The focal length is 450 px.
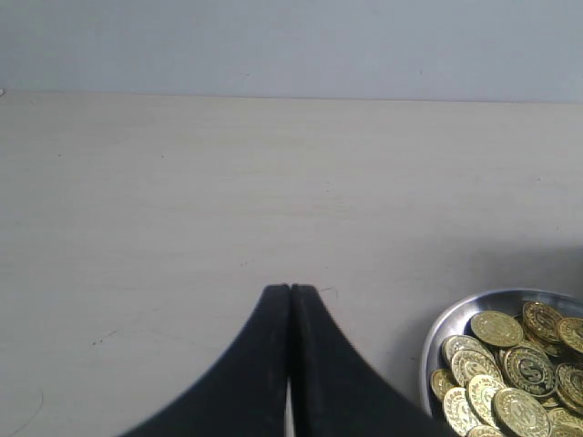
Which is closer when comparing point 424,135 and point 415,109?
point 424,135

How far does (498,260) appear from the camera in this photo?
39.6 centimetres

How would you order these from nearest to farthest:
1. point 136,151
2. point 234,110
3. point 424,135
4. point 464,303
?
point 464,303
point 136,151
point 424,135
point 234,110

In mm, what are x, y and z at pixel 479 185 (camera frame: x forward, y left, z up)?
(495, -208, 14)

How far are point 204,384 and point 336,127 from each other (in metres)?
0.55

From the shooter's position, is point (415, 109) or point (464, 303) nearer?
point (464, 303)

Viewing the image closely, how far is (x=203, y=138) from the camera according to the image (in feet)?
1.84

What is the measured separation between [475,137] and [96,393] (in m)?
0.52

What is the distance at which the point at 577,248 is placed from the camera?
0.41 meters

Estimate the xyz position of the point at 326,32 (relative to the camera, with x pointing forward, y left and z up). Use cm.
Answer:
(62.6, -5.1, 23.1)

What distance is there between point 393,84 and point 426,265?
1.214 feet

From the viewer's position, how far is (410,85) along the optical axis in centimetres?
67.7

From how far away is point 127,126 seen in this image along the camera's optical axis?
584mm

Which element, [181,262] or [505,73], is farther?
[505,73]

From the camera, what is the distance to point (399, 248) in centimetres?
40.4

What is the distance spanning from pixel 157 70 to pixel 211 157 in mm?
211

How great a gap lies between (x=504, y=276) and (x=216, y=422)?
0.37 metres

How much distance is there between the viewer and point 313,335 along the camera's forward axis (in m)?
0.09

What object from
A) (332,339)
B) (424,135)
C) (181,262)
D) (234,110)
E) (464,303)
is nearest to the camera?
(332,339)

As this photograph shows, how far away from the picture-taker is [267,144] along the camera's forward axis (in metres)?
0.56

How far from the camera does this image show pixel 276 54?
0.64 metres

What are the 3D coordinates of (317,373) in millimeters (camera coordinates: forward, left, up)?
(76, -5, -29)

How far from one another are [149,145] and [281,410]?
0.52 m
